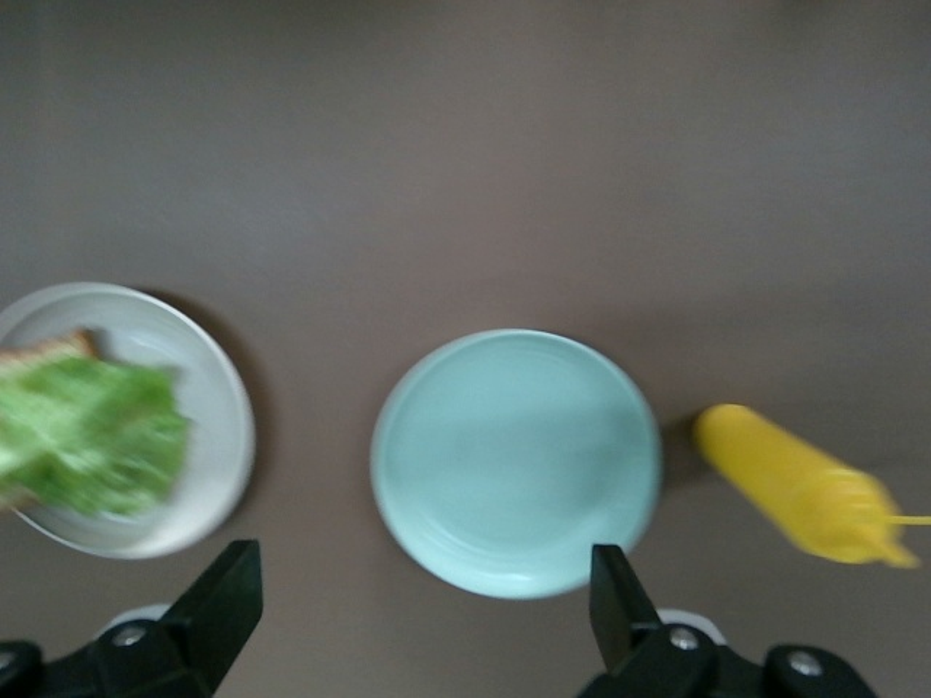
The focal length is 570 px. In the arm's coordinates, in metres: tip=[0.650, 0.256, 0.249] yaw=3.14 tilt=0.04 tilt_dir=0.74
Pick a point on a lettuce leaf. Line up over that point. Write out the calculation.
Lettuce leaf: at (92, 429)
Where the gripper would land: (460, 387)
Error right in the picture ≈ -0.249 m
Error up in the picture ≈ -0.019 m
Picture right, in the arm's axes = (cos(yaw), sin(yaw)) = (cos(3.14), sin(3.14)) = (-1.000, 0.002)
Picture up, in the arm's axes = (-sin(yaw), cos(yaw)) = (-0.002, -1.000)
Move = error right * picture right + error up * picture up = -0.249 * (-1.000, 0.002) + (-0.019) * (-0.002, -1.000) = (0.249, 0.019) m
Target = tip + move = (0.650, 0.256) + (0.249, 0.019) = (0.899, 0.275) m
Distance to move = sqrt(0.249^2 + 0.019^2) = 0.250 m
Lined up before the move (within 0.02 m)? 0.250 >= 0.02, so no
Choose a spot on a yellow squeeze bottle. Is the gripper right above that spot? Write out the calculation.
Yellow squeeze bottle: at (832, 509)
Where the gripper would land: (460, 387)
Error right in the picture ≈ 0.184 m
Error up in the picture ≈ -0.035 m
Picture right, in the arm's axes = (cos(yaw), sin(yaw)) = (cos(3.14), sin(3.14)) = (-1.000, 0.002)
Picture up, in the arm's axes = (-sin(yaw), cos(yaw)) = (-0.002, -1.000)
Move = error right * picture right + error up * picture up = 0.184 * (-1.000, 0.002) + (-0.035) * (-0.002, -1.000) = (-0.184, 0.035) m
Target = tip + move = (0.650, 0.256) + (-0.184, 0.035) = (0.466, 0.291) m
Distance to move = sqrt((-0.184)^2 + 0.035^2) = 0.187 m
Lined up (within 0.02 m)? 0.187 >= 0.02, so no
